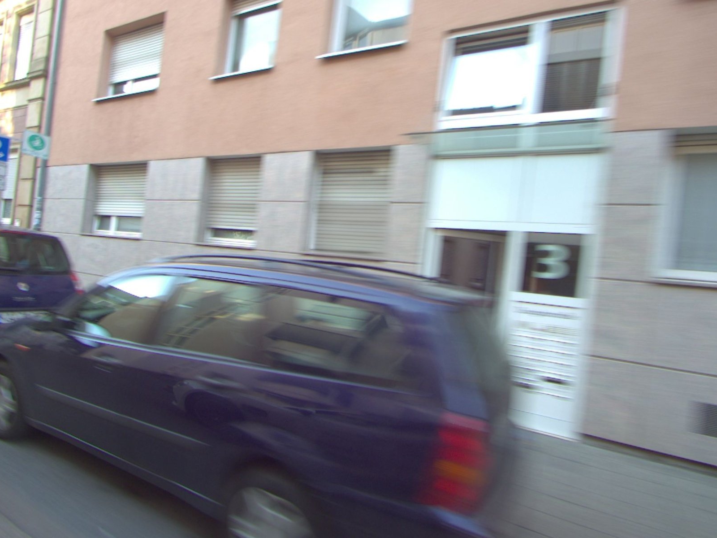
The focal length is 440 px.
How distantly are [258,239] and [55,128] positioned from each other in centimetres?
678

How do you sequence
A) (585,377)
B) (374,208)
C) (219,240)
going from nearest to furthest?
(585,377), (374,208), (219,240)

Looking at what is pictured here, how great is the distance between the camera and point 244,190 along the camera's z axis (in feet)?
23.8

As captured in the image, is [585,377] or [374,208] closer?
[585,377]

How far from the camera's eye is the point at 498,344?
2.22 m

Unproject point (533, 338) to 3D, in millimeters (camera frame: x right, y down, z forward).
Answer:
(1914, 738, 4923)

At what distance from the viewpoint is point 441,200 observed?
18.1 feet

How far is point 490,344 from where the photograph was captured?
6.97 ft

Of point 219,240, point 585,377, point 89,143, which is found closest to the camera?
point 585,377

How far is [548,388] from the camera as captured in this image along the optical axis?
4.82 m

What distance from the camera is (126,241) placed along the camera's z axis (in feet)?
27.2

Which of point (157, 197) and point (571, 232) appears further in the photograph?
point (157, 197)

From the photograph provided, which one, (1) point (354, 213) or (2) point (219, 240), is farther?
(2) point (219, 240)

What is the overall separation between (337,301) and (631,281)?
3.67 meters

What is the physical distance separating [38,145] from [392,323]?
341 inches

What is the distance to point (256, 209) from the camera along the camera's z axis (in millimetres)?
7095

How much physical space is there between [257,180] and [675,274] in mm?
5607

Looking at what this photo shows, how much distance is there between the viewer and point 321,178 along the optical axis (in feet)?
21.4

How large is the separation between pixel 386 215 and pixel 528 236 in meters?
1.80

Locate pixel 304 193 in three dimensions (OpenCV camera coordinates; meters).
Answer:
(-0.78, -1.05, 6.37)

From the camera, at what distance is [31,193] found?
33.1 ft

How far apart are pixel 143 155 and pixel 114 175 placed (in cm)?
127

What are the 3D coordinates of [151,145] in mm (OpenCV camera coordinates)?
(-3873, -2213, 8138)
